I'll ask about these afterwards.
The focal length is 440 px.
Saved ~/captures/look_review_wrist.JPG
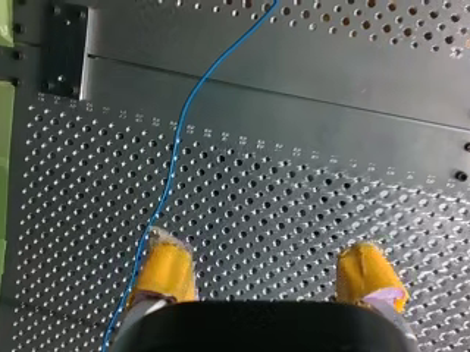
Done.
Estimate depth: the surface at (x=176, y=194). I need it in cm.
Maybe 50.8 cm.
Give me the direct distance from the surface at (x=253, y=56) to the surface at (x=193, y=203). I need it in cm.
It's about 17.4 cm.
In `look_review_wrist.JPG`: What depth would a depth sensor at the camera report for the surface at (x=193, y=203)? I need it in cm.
Roughly 50.6 cm.
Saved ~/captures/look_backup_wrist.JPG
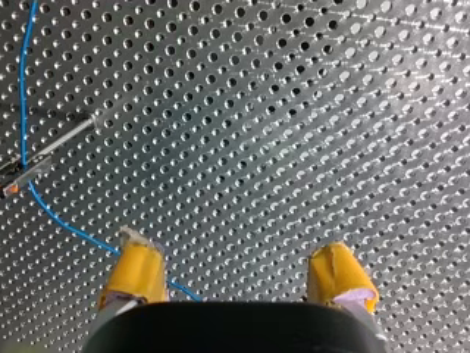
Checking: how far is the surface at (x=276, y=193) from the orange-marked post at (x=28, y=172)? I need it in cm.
Close to 23.4 cm.
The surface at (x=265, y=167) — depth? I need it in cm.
Close to 44.9 cm.
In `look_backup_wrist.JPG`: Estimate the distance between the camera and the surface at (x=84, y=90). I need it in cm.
Roughly 43.8 cm from the viewpoint.
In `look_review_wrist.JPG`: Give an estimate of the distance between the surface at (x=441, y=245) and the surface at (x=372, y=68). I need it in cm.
The distance is about 19.8 cm.
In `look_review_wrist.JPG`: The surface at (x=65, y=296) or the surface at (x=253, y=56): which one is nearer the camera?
The surface at (x=253, y=56), by the look of it.
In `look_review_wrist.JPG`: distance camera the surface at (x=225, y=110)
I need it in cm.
Maybe 47.9 cm.
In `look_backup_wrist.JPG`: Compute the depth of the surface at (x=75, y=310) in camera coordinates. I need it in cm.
The surface at (x=75, y=310) sits about 56.1 cm away.
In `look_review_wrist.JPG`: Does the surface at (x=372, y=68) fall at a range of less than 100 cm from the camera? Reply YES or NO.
YES
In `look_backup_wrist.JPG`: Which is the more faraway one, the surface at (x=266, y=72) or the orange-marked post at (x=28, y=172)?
It would be the surface at (x=266, y=72).
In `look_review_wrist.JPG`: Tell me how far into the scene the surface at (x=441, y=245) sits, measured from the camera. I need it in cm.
Estimated at 45.3 cm.
